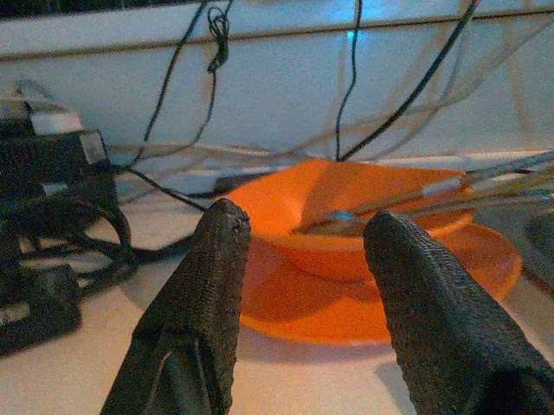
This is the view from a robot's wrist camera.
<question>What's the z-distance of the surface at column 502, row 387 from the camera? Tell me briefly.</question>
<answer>I'd estimate 55mm.</answer>
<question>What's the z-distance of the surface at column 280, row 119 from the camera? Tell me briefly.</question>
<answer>I'd estimate 443mm.</answer>
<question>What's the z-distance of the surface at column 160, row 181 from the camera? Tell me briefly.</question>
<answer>I'd estimate 465mm.</answer>
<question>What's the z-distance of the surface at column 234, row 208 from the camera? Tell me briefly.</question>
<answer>I'd estimate 99mm.</answer>
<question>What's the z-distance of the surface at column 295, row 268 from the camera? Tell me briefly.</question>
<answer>I'd estimate 278mm.</answer>
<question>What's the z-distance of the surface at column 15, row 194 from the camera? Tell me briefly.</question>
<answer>I'd estimate 369mm.</answer>
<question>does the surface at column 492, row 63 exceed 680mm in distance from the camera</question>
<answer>no</answer>
